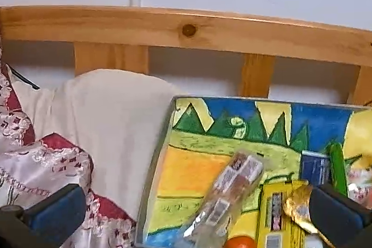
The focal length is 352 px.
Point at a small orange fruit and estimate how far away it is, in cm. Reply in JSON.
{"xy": [239, 246], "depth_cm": 32.5}
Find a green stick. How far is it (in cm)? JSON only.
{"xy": [338, 167], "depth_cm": 40.2}
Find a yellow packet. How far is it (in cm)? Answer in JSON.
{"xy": [279, 224], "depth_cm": 35.7}
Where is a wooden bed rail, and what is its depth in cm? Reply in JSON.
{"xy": [196, 32], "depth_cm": 50.1}
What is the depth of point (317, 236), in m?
0.343
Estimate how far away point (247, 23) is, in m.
0.492
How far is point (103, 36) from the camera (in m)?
0.508
